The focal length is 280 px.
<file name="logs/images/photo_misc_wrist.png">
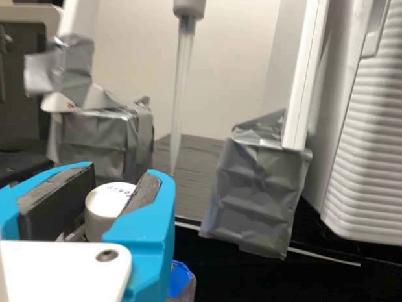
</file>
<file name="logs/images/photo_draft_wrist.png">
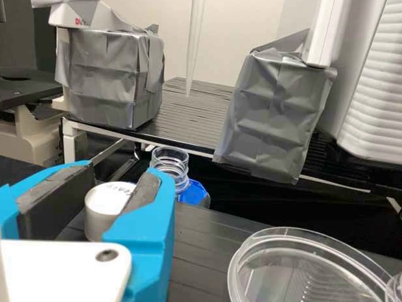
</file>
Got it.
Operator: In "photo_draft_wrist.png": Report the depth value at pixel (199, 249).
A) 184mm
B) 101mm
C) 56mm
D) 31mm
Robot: A)
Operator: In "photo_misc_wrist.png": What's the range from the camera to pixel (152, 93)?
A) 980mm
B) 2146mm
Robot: A)
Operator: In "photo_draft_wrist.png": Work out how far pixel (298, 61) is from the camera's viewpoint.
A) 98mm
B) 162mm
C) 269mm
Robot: C)
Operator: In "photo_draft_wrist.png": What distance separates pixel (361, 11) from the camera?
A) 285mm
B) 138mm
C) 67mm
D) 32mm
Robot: A)
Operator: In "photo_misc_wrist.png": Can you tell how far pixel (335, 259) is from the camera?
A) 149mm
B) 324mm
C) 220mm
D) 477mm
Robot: B)
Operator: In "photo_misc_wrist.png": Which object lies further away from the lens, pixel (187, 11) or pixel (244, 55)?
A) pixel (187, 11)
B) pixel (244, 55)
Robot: B)
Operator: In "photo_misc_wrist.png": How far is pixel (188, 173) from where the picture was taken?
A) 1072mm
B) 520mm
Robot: B)
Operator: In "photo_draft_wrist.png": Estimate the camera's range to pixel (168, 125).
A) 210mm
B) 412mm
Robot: B)
